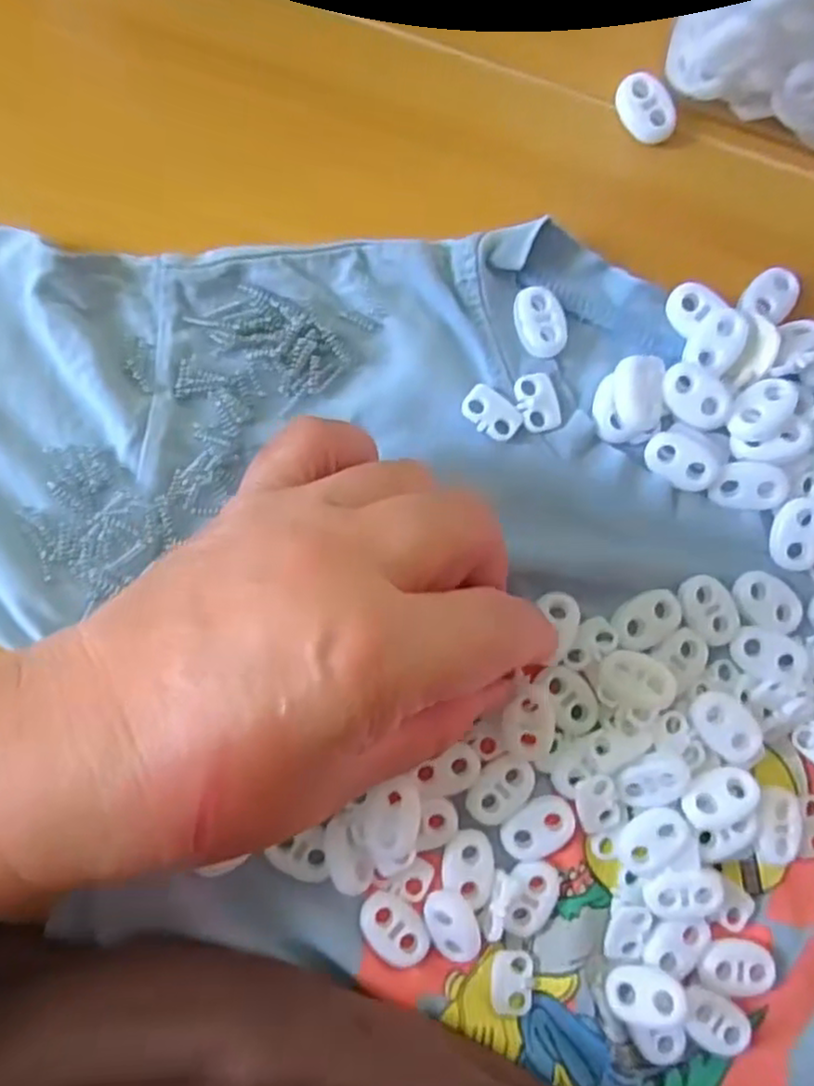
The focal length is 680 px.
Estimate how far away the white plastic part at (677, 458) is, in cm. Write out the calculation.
Edges: (645, 463), (721, 463)
Real size ~ 2.3 cm
Size in pixels = 721 - 645 = 76 px
Distance = focal length * real size / size in pixels = 680 * 2.3 / 76 = 20.6 cm
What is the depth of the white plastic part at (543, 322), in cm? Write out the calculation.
Edges: (541, 286), (541, 359)
Real size ~ 2.3 cm
Size in pixels = 359 - 286 = 73 px
Distance = focal length * real size / size in pixels = 680 * 2.3 / 73 = 21.4 cm
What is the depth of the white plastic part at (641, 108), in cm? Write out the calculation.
Edges: (645, 72), (645, 145)
Real size ~ 2.3 cm
Size in pixels = 145 - 72 = 73 px
Distance = focal length * real size / size in pixels = 680 * 2.3 / 73 = 21.4 cm
